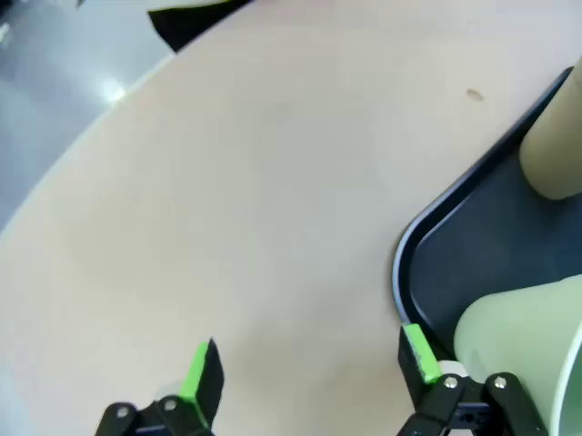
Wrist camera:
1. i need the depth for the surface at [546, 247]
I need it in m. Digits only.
0.210
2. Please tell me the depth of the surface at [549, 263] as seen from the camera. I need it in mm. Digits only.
206
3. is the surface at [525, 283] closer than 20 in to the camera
Yes.
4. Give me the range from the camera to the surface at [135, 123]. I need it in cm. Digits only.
30.3
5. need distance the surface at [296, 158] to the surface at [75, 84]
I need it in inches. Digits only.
74.3
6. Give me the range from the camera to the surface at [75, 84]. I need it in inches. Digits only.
58.5
